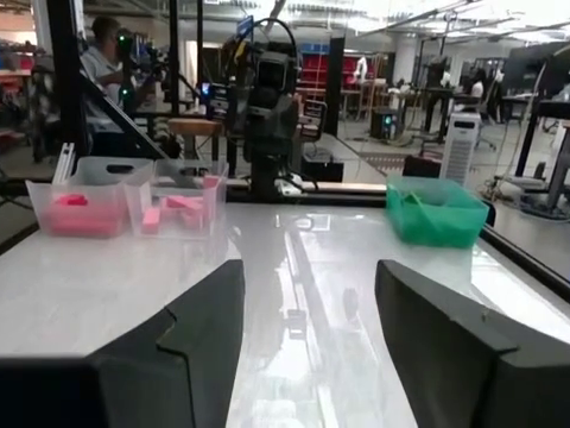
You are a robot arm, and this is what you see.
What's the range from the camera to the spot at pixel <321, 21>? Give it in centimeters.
324.4 cm, roughly.
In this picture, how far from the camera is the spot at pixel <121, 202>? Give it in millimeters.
The spot at pixel <121, 202> sits about 566 mm away.
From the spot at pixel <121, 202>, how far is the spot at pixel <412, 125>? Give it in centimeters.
354.2 cm or so.
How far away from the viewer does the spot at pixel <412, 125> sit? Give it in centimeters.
About 369.5 cm from the camera.
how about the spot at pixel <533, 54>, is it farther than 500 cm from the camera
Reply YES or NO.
NO
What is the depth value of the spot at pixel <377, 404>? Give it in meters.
The spot at pixel <377, 404> sits about 0.298 m away.
